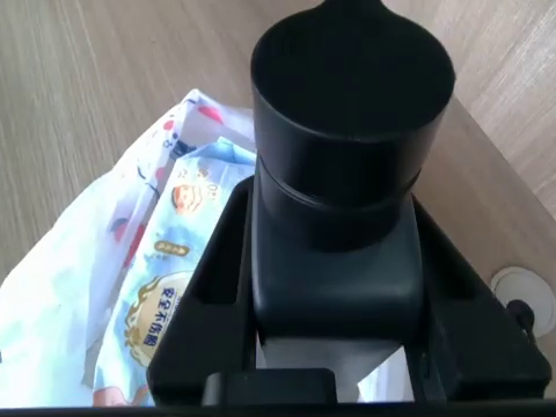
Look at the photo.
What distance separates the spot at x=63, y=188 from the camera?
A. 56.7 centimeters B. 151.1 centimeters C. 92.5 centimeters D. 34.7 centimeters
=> D. 34.7 centimeters
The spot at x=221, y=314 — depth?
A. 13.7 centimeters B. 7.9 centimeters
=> B. 7.9 centimeters
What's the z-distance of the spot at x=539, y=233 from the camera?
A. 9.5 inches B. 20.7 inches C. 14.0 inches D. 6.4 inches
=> C. 14.0 inches
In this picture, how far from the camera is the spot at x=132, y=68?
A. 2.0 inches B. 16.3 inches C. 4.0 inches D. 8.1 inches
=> B. 16.3 inches
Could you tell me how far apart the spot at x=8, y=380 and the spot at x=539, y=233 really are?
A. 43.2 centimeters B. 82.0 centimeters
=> A. 43.2 centimeters
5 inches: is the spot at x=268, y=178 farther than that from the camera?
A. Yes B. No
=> B. No
